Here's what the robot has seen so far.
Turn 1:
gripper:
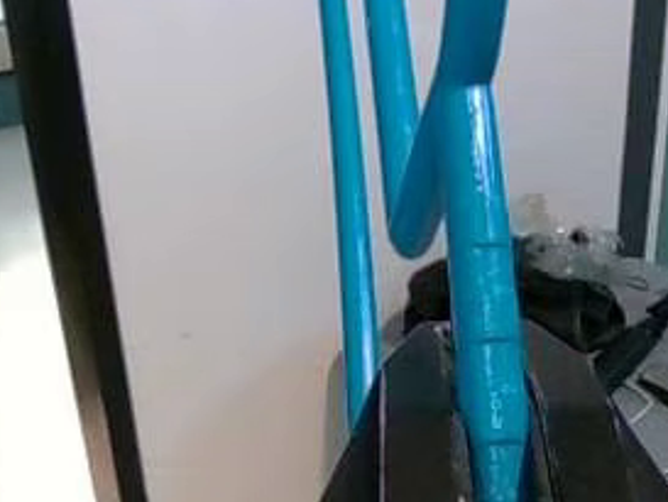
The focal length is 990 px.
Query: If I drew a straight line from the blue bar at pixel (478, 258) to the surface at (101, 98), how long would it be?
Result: 97.4 cm
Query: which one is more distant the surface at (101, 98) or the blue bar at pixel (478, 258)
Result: the surface at (101, 98)
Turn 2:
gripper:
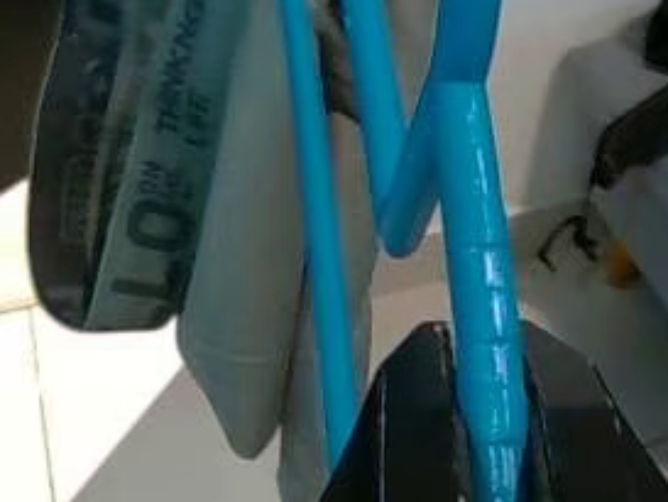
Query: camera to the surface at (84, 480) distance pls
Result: 110.3 cm
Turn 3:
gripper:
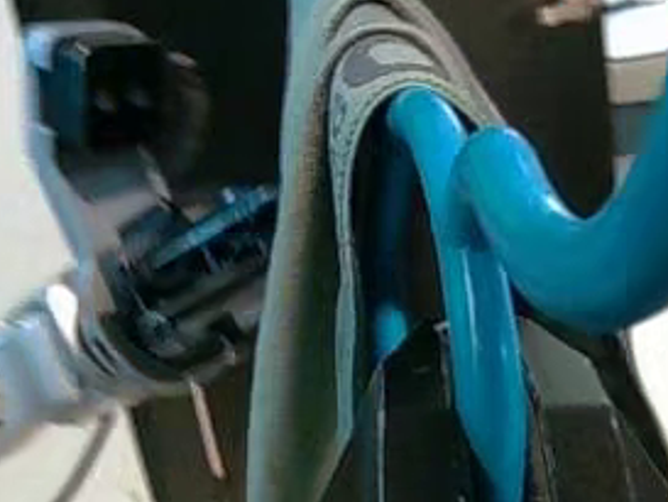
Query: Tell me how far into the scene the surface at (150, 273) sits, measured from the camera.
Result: 35.5 cm
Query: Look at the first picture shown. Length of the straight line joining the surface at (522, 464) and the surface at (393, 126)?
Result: 6.8 cm
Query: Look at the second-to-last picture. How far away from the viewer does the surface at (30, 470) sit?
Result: 111.2 cm
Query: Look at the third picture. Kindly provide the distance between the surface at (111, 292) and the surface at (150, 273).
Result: 1.7 cm
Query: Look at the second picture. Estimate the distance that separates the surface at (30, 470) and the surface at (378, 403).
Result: 110.6 cm
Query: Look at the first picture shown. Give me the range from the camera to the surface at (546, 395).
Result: 8.4 cm
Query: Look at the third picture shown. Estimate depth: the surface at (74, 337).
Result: 37.2 cm
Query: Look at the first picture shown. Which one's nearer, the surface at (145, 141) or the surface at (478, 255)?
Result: the surface at (478, 255)
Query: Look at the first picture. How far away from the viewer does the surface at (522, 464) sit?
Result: 7.9 cm
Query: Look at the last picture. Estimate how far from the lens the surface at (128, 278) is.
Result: 35.8 cm
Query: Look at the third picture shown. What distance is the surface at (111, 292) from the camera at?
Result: 36.0 cm
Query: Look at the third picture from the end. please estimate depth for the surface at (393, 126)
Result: 13.7 cm
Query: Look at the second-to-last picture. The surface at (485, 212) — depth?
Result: 8.8 cm
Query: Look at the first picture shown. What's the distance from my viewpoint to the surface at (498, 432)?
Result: 7.9 cm
